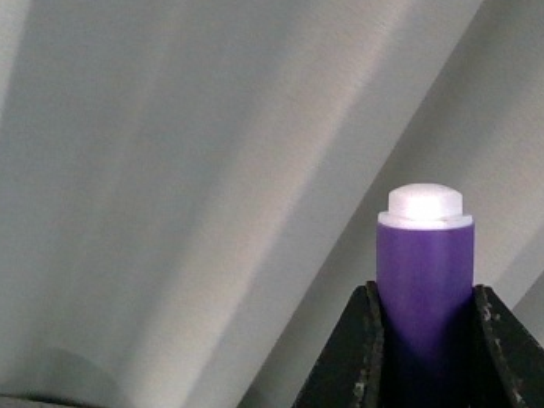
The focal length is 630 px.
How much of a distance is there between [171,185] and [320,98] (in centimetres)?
12.6

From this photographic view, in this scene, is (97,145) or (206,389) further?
(206,389)

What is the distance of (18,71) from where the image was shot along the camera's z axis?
30.9 centimetres

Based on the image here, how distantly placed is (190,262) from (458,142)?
19.4cm

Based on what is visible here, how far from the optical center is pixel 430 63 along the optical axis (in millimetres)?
327

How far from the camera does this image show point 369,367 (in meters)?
0.08

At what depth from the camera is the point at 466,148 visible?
383 millimetres

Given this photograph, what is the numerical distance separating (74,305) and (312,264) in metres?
0.17

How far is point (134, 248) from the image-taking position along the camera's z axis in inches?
17.55

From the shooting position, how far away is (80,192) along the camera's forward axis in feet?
1.27

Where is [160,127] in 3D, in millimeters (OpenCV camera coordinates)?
(-65, -46, 384)

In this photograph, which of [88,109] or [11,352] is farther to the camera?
[11,352]

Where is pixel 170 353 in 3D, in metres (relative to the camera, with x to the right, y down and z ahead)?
(-0.071, 0.106, 0.463)

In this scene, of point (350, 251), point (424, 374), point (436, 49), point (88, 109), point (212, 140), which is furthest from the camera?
point (350, 251)

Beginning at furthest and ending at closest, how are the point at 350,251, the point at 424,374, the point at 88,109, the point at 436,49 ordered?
the point at 350,251 → the point at 88,109 → the point at 436,49 → the point at 424,374

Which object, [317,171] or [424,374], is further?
[317,171]

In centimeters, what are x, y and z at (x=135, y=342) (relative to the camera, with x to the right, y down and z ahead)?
(-9.9, 10.3, 48.6)

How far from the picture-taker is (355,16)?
31.3cm

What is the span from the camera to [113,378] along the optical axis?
0.51 metres

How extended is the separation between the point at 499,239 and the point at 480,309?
1.077 feet

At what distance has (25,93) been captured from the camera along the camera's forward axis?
0.32m

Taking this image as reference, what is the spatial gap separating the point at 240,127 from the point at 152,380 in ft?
0.71

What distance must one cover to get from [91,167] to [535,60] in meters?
0.26
